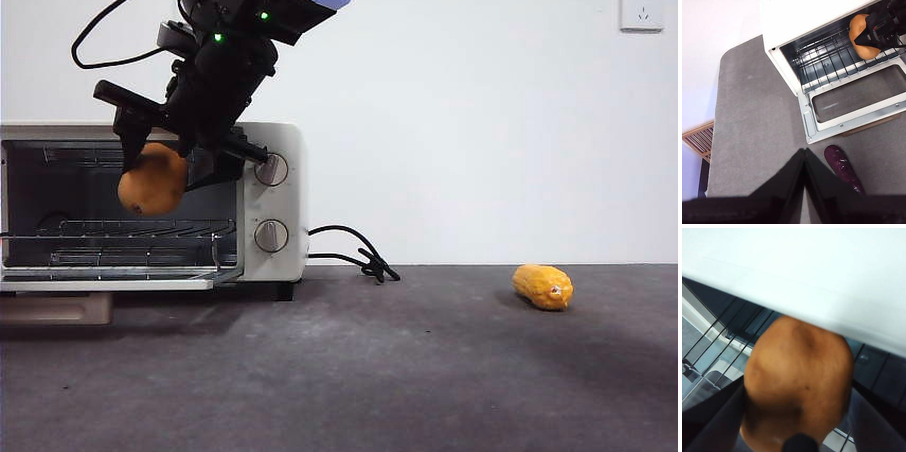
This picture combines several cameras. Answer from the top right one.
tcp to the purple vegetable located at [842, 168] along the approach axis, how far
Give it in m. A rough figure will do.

0.25 m in the pointing direction.

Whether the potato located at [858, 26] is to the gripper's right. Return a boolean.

true

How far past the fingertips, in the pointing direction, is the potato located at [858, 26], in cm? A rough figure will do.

37 cm more.

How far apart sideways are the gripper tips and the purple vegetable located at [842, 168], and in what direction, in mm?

It comes to 75 mm to the right.

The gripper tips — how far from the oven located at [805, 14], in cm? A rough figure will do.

That's about 40 cm.

